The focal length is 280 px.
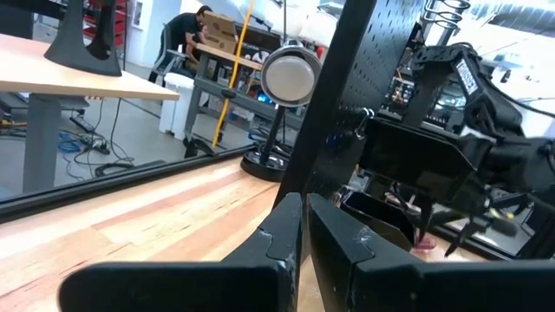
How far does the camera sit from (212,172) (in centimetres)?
62.8

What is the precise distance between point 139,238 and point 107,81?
3.018 feet

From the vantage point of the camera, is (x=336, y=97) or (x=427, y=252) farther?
(x=427, y=252)

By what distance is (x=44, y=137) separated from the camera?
1.121 meters

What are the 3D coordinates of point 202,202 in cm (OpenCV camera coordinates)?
(-13.5, 7.6, 49.0)

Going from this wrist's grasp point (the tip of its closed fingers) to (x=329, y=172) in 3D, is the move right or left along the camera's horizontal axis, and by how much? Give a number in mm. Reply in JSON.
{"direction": "right", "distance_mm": 33}

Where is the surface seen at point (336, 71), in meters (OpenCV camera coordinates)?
(0.037, -0.057, 0.183)

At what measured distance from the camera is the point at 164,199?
1.505 ft

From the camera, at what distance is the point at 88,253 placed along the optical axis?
307 mm

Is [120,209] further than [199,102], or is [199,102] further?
[199,102]

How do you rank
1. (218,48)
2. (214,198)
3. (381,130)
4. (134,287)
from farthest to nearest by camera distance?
(218,48), (214,198), (381,130), (134,287)

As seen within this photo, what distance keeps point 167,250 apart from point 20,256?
0.140 m

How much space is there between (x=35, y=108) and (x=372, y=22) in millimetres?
1360

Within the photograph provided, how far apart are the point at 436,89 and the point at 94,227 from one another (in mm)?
718

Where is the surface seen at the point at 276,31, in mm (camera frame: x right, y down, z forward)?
(-28, -985, 2165)

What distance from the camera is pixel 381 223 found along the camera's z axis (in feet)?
1.233

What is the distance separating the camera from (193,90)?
2.666 metres

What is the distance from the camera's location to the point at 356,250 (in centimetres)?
6.4

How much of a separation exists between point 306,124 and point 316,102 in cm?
1.6

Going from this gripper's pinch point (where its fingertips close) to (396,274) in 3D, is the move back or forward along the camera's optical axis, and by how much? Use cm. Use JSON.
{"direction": "back", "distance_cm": 6.5}

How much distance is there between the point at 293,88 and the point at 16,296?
48.8 cm

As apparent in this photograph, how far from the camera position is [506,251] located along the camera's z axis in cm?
67.6

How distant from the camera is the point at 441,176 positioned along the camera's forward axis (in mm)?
303

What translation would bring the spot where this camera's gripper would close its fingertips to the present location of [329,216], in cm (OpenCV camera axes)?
(0.5, -0.2, -2.5)

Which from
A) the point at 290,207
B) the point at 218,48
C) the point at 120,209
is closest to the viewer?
the point at 290,207

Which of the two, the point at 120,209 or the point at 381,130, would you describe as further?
the point at 120,209

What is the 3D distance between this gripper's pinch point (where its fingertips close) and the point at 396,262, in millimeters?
53
